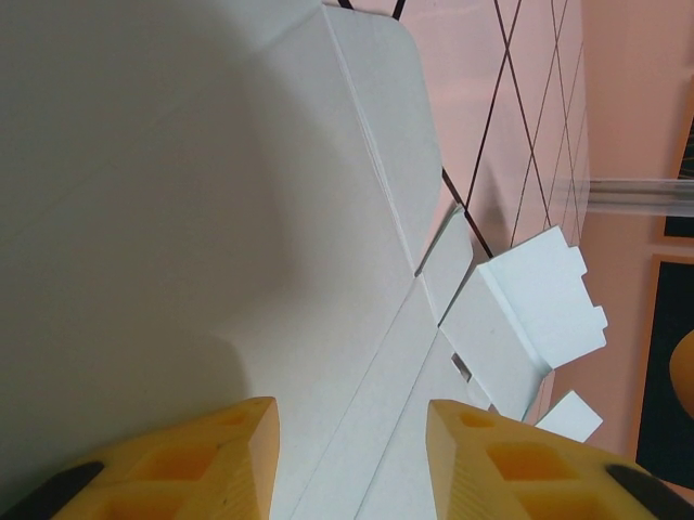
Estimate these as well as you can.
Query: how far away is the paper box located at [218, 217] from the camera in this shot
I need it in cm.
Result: 8.8 cm.
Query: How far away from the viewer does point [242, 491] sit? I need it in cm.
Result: 6.7 cm.
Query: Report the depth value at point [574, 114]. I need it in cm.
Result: 45.0 cm.
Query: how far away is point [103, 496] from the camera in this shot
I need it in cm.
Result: 5.7 cm.
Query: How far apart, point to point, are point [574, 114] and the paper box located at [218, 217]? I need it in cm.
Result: 47.4 cm.
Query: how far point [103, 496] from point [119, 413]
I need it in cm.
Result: 2.0 cm.
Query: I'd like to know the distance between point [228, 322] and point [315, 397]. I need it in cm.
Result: 4.3 cm.
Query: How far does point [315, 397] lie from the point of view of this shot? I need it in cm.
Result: 12.3 cm.
